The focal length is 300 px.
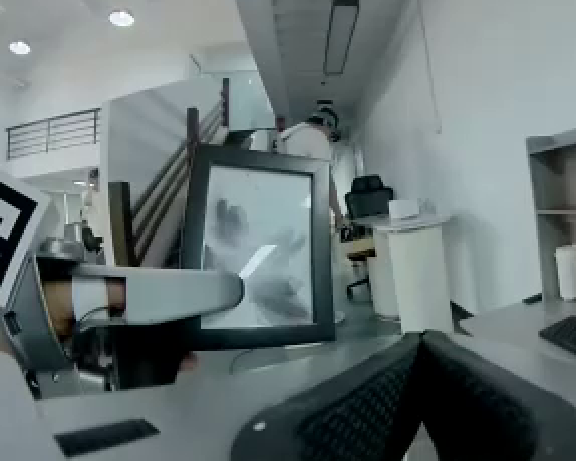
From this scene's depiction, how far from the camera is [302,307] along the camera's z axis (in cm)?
23.6

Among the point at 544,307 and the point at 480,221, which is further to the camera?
the point at 480,221

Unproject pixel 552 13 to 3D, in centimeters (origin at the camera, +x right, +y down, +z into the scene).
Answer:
(83.1, -75.4, 58.7)

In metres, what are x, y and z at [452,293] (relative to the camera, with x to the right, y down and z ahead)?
(1.096, 0.480, 1.895)

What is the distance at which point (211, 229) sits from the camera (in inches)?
9.65

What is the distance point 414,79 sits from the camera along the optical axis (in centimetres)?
201.3

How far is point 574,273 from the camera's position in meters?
0.696

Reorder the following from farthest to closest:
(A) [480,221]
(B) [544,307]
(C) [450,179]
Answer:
(C) [450,179] > (A) [480,221] > (B) [544,307]

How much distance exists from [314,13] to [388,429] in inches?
116.49

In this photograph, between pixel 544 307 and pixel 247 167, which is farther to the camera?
pixel 544 307

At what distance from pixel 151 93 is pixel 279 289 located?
4.754m

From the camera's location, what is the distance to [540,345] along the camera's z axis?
58.5 centimetres

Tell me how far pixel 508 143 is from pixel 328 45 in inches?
73.17

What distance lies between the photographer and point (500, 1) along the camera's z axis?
84.4 centimetres

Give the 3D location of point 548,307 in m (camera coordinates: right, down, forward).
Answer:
(0.822, 0.301, 0.749)

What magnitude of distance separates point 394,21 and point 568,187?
2.428 m

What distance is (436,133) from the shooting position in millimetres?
1769

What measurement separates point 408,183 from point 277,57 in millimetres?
1855

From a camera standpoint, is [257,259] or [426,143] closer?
[257,259]

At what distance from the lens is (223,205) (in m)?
0.249

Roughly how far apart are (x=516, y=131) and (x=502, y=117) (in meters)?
0.125

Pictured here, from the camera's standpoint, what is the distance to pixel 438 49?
1.534 m

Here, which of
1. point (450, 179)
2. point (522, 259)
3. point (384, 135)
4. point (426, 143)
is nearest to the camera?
point (522, 259)
